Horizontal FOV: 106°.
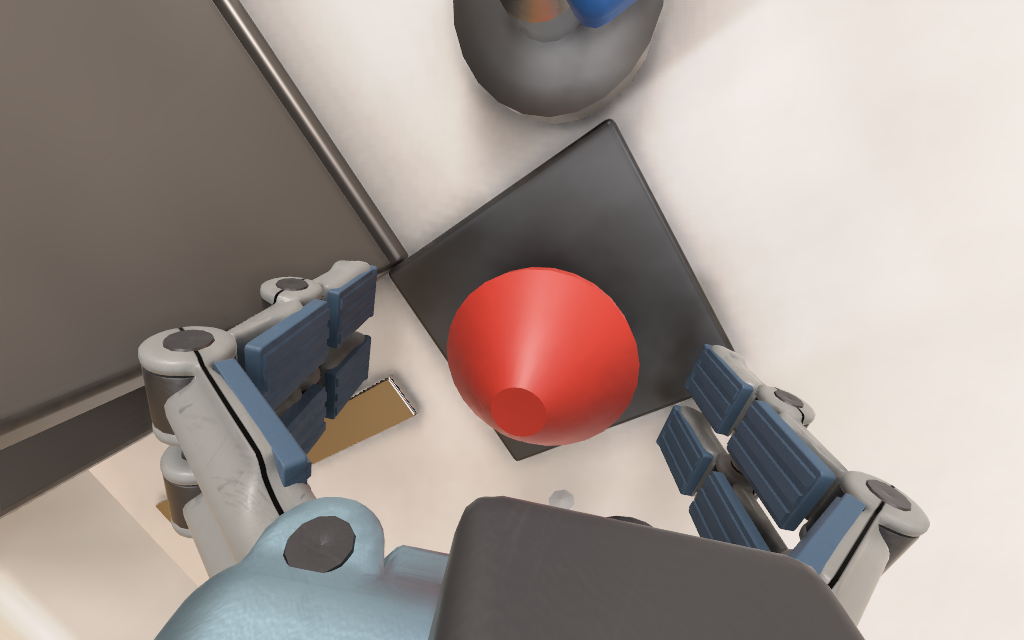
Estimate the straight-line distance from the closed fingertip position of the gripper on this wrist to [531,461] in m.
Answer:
0.095

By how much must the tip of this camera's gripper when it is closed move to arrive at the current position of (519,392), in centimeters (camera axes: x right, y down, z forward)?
(-0.4, 0.4, -4.2)

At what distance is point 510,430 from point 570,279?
0.162ft

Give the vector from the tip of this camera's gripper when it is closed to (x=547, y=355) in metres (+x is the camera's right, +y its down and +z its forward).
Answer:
(0.004, -0.006, -0.039)

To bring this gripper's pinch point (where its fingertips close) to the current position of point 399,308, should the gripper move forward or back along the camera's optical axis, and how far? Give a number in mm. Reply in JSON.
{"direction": "forward", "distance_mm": 56}

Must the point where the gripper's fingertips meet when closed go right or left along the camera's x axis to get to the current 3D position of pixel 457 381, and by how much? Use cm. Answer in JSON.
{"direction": "left", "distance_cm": 2.6}

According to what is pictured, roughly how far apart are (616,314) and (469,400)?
0.185ft

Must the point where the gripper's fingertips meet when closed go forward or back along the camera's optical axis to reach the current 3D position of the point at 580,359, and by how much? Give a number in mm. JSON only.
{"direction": "back", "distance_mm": 36}

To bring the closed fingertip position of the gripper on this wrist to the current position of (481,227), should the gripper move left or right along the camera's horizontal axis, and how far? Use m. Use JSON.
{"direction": "left", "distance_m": 0.019}

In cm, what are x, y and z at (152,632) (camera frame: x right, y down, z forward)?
(-57.4, 49.9, 62.0)

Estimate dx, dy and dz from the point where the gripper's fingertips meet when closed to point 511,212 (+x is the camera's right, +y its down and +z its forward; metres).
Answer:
(-0.007, -0.060, 0.013)

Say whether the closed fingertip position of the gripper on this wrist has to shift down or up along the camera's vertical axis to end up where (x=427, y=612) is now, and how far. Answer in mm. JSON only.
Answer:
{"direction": "down", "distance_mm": 16}

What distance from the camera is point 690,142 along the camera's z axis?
148 millimetres

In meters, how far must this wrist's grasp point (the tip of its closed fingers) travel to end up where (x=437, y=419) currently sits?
0.100

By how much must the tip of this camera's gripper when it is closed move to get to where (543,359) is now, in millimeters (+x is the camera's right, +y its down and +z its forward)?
(2, -4, -40)

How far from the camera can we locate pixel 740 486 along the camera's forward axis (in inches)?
4.66

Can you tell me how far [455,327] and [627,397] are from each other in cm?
6.3

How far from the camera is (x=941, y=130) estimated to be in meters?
0.130

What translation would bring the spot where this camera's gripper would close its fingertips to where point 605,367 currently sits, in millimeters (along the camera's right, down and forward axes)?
(22, -1, -31)

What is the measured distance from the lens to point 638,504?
212 mm
